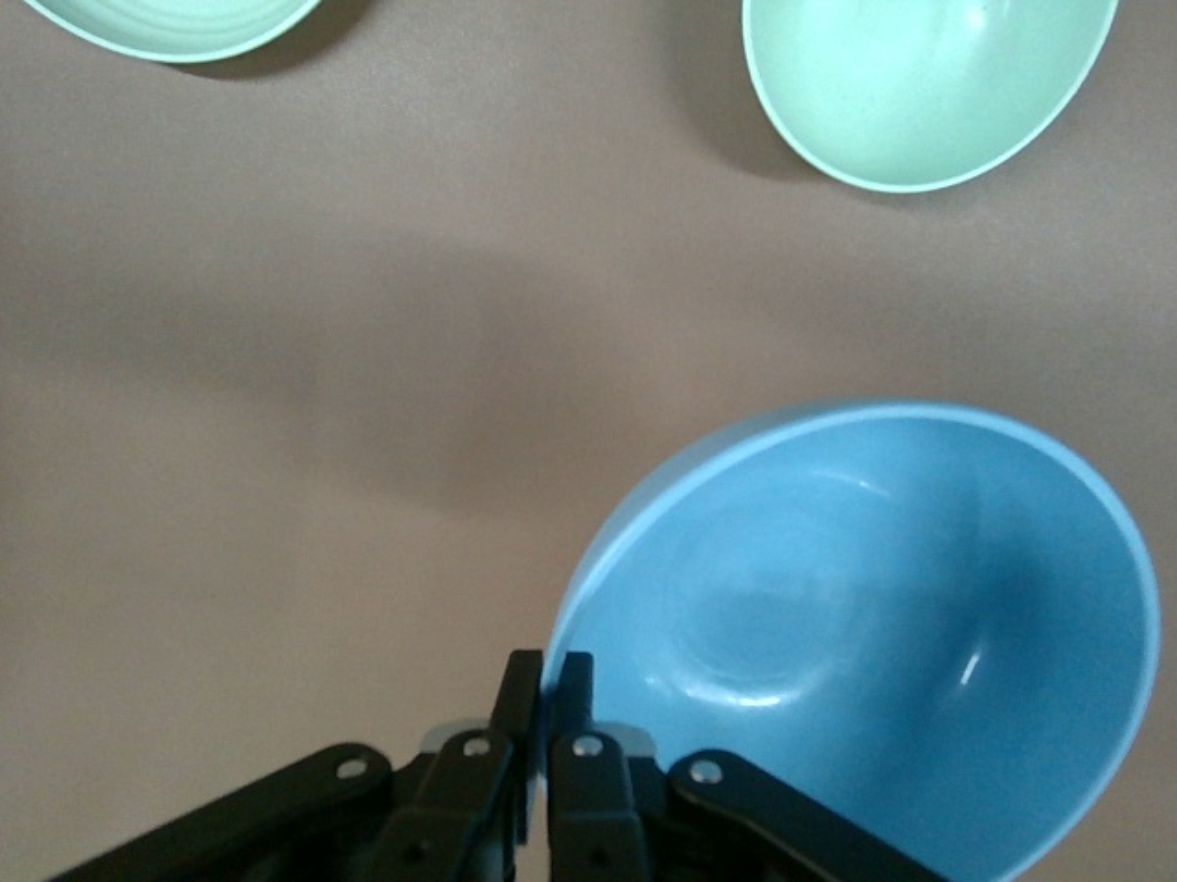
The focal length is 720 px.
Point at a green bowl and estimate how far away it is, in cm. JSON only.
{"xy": [905, 96], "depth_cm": 31.0}
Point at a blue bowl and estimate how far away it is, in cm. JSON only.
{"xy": [889, 601], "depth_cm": 19.9}
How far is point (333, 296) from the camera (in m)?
0.366
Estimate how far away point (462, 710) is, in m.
0.455
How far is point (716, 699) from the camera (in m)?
0.206
